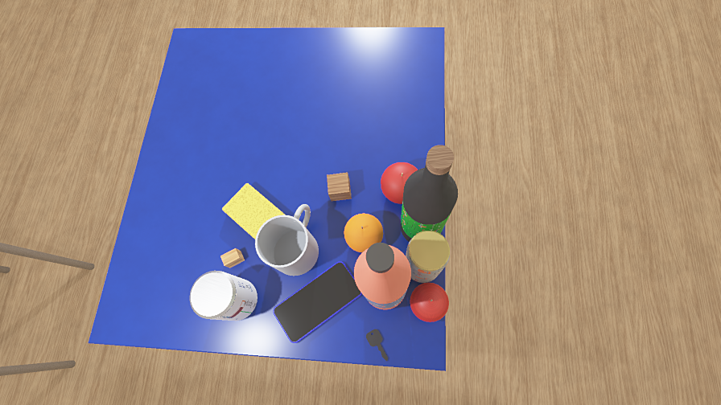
Question: Which object lies further away from the lens, the bottle seen at [382, 279] or the cube seen at [339, 186]?
Answer: the cube

Question: Is the sponge seen at [250, 210] nearer than 0.3 m to the camera or not? Reply YES or NO.
Answer: NO

Question: From where the camera sits, does the point at [249, 363] lie nearer than the point at [620, 30]? Reply YES or NO.
Answer: YES

Question: Depth reading at the mug seen at [287, 243]?
Answer: 0.721 m

Question: Tell me how far into the scene the point at [395, 177] sits, measured from the camera.
Answer: 0.676 m

Question: What is the direct line distance between the sponge seen at [250, 210] and the mug seen at [287, 243]?
Answer: 0.095 m

Question: How far away does the point at [238, 310] sit from the point where this was shot?
Answer: 0.625 m

Question: How far away does the point at [437, 38] sit from the point where this was shot?
Answer: 0.849 m

